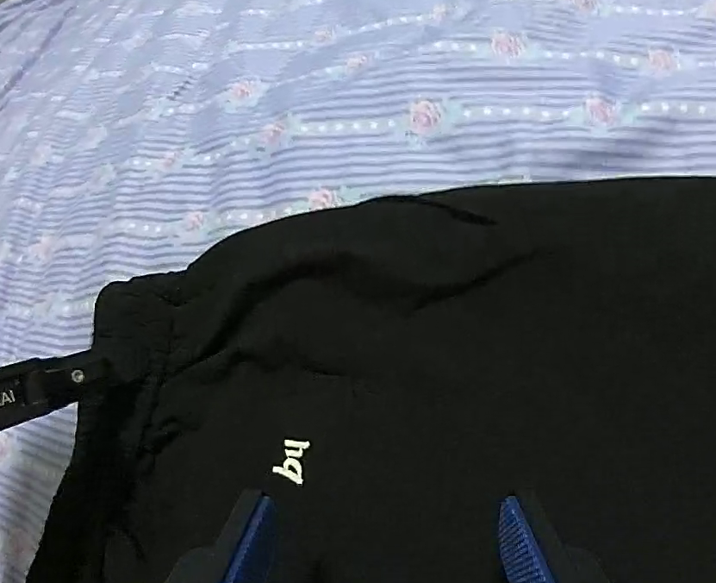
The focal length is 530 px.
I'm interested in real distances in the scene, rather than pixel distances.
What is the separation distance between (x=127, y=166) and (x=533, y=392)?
1.033 feet

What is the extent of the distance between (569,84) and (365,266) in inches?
5.57

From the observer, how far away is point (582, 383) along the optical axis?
153 mm

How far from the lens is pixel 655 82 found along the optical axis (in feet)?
0.702

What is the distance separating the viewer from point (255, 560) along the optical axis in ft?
0.310

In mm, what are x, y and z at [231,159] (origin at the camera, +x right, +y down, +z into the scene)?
(-73, -77, 295)

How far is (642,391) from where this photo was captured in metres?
0.145

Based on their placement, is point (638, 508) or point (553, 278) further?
point (553, 278)

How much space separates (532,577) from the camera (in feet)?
0.273

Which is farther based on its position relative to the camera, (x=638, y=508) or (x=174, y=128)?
(x=174, y=128)

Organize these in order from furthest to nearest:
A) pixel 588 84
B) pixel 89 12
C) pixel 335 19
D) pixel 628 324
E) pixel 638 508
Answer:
pixel 89 12
pixel 335 19
pixel 588 84
pixel 628 324
pixel 638 508

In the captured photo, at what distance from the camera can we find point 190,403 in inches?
7.79

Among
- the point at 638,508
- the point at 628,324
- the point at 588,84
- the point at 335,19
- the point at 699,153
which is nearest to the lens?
the point at 638,508

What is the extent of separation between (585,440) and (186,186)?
0.838 feet

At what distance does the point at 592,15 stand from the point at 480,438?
0.803ft

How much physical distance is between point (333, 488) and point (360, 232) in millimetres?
96

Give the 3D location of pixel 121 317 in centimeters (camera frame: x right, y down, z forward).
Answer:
(-10.7, 1.0, 22.4)

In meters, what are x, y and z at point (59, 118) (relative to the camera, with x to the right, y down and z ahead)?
(-0.312, -0.189, 0.472)

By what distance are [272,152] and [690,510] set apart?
0.843ft

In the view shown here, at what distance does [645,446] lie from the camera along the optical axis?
0.449 ft

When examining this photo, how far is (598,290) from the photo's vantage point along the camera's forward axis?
6.54 inches

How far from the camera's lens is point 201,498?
174 millimetres

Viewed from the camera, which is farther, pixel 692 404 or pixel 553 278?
pixel 553 278
